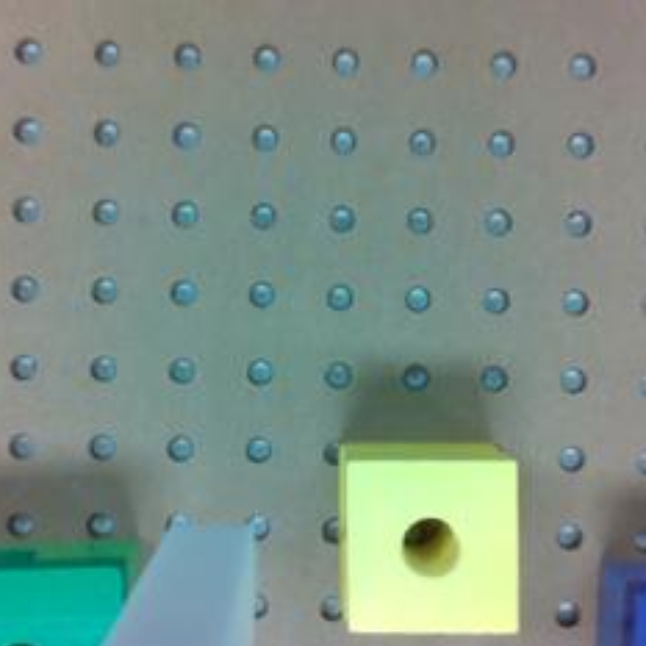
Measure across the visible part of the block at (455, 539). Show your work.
True span ≈ 4.9 cm
Edge pixels: (342, 539), (517, 539)
Span in the image = 517 - 342 = 175 px
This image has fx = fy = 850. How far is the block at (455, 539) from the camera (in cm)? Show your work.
Depth = focal length × true span / span in the image = 850 × 4.9 / 175 = 23.8 cm
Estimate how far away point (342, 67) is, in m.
0.27
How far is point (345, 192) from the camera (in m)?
0.27
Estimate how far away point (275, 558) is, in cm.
27.2
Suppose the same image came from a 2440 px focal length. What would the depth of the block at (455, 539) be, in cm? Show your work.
Depth = focal length × true span / span in the image = 2440 × 4.9 / 175 = 68.3 cm
